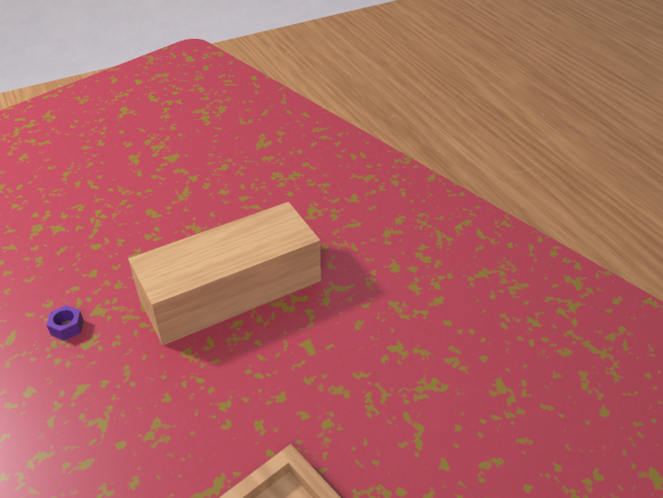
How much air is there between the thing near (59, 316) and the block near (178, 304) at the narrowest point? 1.3 inches
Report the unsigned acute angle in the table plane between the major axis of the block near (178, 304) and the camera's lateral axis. 30°
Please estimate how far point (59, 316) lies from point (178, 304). 2.9 inches
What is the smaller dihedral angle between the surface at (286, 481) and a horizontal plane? 1°
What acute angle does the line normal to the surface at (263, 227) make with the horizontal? 90°
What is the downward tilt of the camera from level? 43°
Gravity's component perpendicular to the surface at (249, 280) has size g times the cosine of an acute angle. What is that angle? 90°
